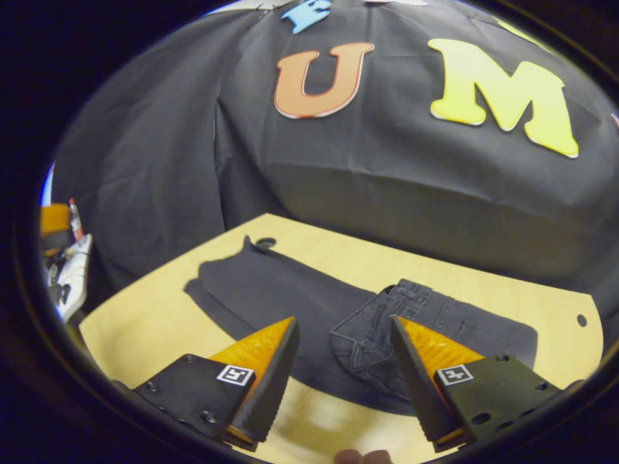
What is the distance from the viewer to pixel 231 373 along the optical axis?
6.7cm

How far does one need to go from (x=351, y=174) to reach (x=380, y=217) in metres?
0.147

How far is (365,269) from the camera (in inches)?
17.09

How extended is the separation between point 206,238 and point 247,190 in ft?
1.096

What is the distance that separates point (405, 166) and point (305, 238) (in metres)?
0.335

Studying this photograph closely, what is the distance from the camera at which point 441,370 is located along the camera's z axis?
57mm

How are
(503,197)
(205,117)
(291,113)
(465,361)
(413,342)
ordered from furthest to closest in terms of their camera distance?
(205,117)
(291,113)
(503,197)
(413,342)
(465,361)

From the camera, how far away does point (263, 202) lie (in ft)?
2.225

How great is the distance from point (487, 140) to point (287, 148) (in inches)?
20.51

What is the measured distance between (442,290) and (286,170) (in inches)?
21.30

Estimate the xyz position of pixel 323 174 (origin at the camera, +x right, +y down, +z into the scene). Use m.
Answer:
(0.034, -0.178, 0.542)

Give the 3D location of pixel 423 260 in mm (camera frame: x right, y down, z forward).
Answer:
(281, 79, 452)

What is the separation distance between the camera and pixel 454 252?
1.427ft

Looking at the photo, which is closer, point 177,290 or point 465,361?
point 465,361

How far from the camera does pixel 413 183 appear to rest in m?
0.417

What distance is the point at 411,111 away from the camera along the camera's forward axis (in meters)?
0.352

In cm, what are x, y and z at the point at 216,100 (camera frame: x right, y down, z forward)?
(-40.0, -58.2, 60.4)

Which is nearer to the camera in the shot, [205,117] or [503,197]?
[503,197]

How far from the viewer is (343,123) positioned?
1.496 ft

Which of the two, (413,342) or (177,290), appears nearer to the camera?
(413,342)

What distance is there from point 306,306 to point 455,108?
54.0cm

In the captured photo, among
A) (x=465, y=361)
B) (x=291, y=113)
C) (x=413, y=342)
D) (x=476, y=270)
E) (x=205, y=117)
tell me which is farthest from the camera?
(x=205, y=117)

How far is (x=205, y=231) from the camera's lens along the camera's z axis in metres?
0.804
